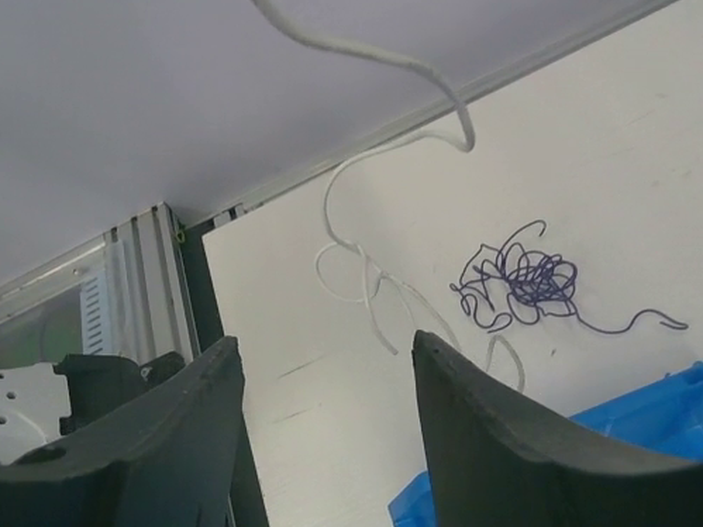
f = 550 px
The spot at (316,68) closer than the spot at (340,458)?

No.

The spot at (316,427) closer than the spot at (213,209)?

Yes.

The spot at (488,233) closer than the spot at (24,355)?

Yes.

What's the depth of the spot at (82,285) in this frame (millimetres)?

651

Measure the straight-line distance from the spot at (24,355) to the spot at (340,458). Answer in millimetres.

414

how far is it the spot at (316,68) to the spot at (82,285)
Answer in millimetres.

376

